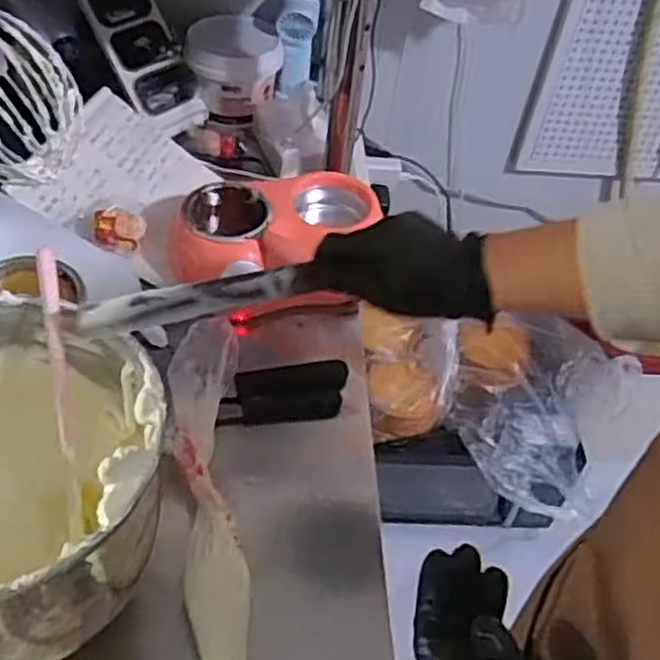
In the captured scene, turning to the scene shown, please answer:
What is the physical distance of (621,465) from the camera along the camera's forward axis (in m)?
1.484

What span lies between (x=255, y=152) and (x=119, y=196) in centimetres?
18.2

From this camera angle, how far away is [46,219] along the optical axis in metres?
0.862

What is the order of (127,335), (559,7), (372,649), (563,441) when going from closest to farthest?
1. (127,335)
2. (372,649)
3. (559,7)
4. (563,441)

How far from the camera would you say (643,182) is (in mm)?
1291

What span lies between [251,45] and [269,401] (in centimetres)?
51.9

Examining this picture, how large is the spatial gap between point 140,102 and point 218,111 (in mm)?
106

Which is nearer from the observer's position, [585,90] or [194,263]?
[194,263]

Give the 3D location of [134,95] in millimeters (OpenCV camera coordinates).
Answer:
(-262, -315, 982)

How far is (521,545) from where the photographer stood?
145.6cm

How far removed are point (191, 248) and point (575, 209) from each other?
78.7 centimetres

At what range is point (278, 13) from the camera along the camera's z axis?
0.988 m

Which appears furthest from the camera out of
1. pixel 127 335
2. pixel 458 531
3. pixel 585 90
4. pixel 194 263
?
pixel 458 531

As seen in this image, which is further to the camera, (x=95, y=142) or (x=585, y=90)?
(x=585, y=90)

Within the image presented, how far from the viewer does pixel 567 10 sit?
1.049m

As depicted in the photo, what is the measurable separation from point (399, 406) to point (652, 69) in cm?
65.0

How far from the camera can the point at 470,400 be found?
1312mm

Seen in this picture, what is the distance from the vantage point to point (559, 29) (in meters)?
1.078

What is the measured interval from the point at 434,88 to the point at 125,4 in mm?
479

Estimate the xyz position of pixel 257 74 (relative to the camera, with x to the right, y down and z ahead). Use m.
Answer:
(-0.098, -0.346, 0.996)

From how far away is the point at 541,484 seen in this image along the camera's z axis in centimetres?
130.1

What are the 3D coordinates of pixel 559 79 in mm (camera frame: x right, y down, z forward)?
(347, -383, 1151)
